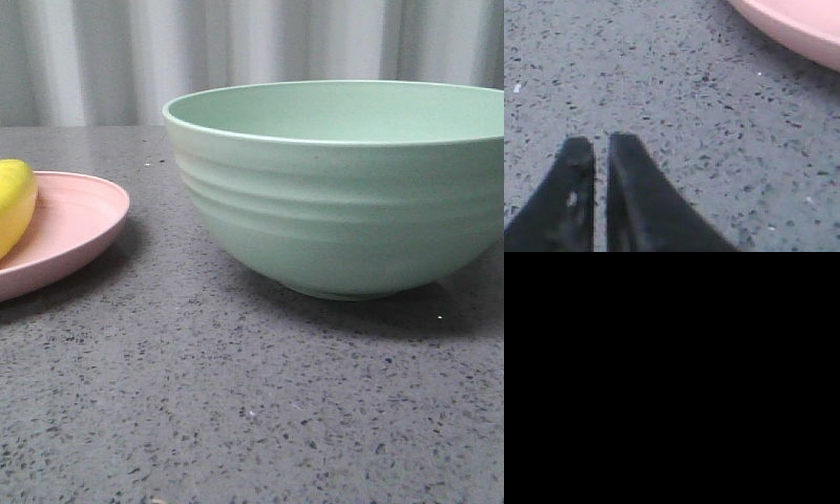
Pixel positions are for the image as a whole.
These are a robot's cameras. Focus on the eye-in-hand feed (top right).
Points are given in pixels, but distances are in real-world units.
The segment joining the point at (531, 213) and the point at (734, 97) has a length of 0.133m.
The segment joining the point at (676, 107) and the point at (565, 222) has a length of 0.127m.
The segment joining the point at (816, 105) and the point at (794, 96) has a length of 0.008m.
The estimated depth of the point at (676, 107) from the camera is 0.205m.
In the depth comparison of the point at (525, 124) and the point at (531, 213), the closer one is the point at (531, 213).
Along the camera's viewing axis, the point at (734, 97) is 0.208m out.
